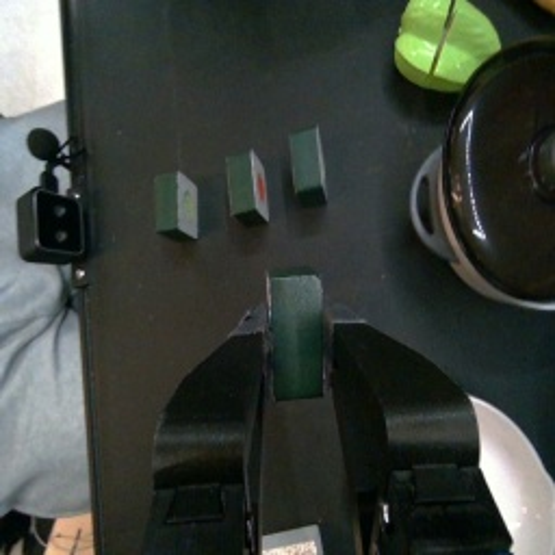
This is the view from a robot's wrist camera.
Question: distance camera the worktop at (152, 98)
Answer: Maybe 34.3 cm.

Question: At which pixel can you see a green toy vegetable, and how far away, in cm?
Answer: (449, 37), 25.7 cm

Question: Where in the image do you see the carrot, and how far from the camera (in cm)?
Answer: No carrot in view, so I can't say.

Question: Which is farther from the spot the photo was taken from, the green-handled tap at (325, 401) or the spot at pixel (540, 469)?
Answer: I don't see the green-handled tap anywhere in the frame.

